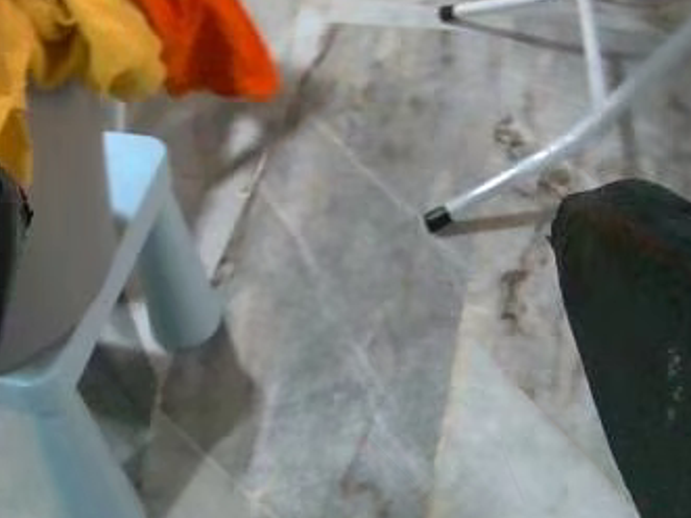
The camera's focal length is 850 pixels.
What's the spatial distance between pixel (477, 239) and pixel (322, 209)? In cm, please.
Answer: 20.5
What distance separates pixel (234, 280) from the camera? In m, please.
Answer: 1.060
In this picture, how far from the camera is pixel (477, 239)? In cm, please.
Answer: 111.9
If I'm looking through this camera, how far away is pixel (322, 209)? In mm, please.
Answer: 1147
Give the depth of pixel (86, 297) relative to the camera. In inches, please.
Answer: 25.9
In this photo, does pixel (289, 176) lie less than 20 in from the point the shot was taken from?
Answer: nope
